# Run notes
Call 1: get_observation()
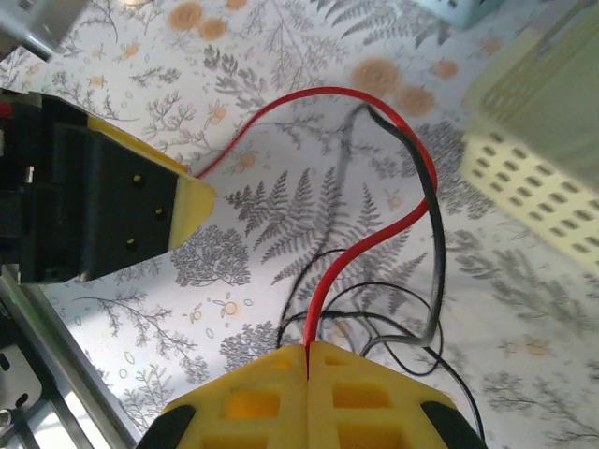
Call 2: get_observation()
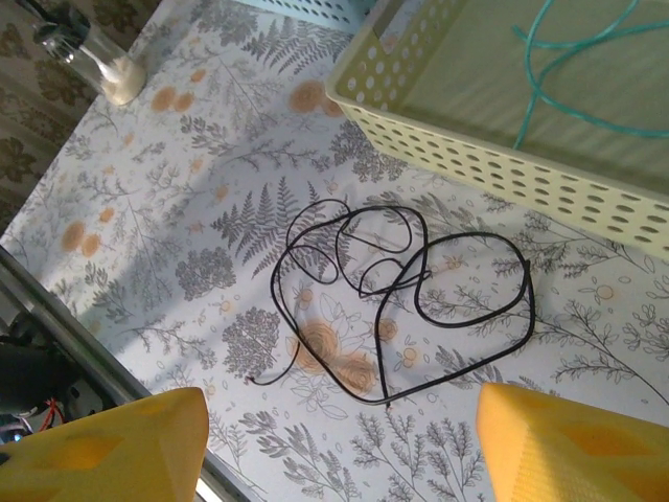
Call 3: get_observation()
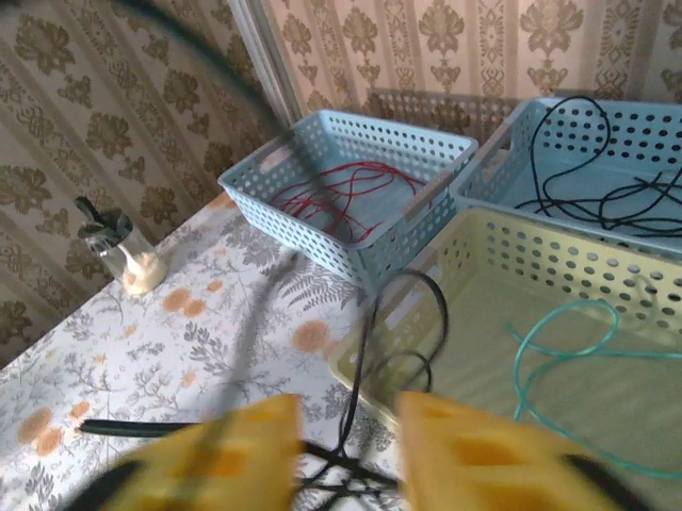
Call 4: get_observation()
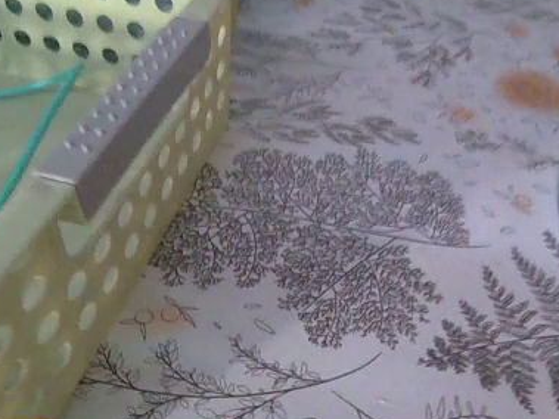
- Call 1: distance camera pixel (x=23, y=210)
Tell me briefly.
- Around 5 inches.
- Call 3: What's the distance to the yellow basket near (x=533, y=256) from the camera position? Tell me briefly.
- About 15 inches.
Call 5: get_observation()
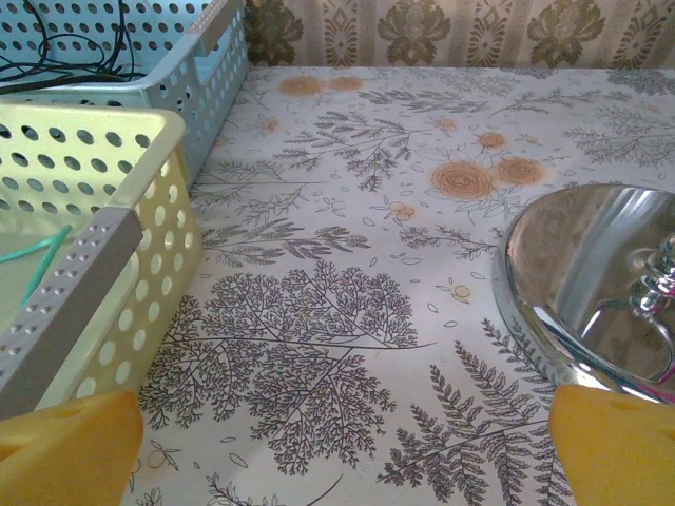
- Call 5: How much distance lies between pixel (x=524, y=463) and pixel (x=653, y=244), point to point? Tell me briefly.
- Best guess: 5 inches.
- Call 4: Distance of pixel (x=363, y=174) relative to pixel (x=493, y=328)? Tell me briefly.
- ~4 inches
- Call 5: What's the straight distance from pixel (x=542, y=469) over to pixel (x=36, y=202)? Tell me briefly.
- Roughly 11 inches in a straight line.
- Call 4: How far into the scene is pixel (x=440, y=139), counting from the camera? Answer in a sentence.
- Its depth is about 11 inches.
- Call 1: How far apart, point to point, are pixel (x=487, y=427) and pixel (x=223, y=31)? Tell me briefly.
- ~15 inches
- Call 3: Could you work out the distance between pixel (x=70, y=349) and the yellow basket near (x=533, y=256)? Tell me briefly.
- 22 inches or so.
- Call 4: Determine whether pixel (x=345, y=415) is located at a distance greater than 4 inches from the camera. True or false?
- true
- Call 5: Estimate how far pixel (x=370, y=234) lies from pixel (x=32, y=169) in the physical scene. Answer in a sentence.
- My estimate is 7 inches.
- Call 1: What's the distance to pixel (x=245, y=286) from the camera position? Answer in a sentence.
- That's 11 inches.
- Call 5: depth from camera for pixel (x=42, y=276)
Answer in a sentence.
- The depth is 9 inches.
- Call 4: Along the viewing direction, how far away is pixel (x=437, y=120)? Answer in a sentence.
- Its depth is about 11 inches.
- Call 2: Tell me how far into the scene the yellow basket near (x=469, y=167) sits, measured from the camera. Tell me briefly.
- About 11 inches from the camera.
